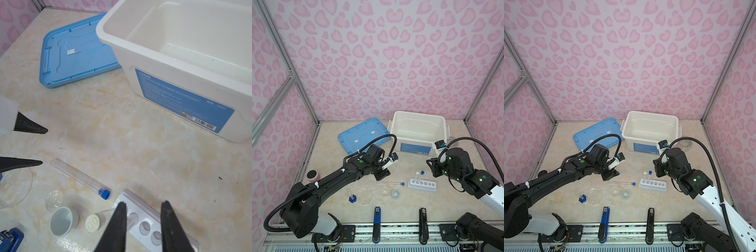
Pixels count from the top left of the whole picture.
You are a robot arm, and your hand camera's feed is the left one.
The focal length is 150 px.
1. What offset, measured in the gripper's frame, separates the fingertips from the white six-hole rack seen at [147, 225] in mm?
11 mm to the right / 158 mm down / 87 mm forward
